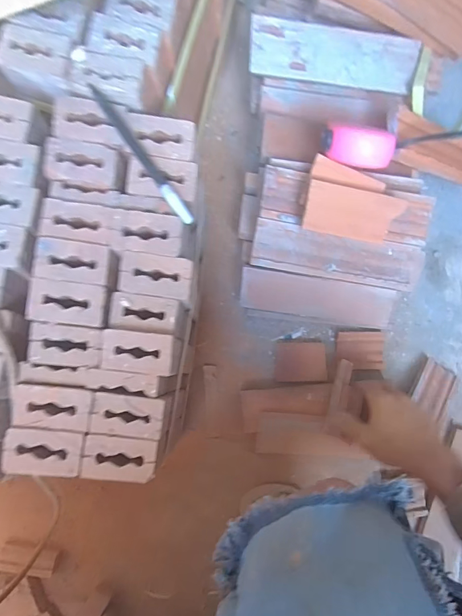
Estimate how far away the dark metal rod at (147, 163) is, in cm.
34.4
